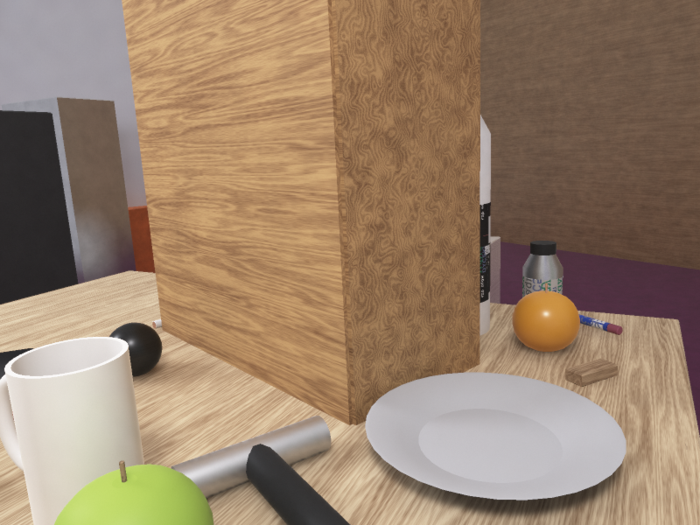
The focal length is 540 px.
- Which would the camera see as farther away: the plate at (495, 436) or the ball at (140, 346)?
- the ball
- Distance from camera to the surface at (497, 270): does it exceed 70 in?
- yes
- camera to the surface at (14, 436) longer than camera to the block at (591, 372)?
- no
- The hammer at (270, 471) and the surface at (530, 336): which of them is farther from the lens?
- the surface at (530, 336)
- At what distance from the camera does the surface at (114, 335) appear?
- around 21.7 in
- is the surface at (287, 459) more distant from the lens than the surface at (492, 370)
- no
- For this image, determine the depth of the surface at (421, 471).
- around 14.0 in
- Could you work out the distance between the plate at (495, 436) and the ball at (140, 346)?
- around 13.9 in
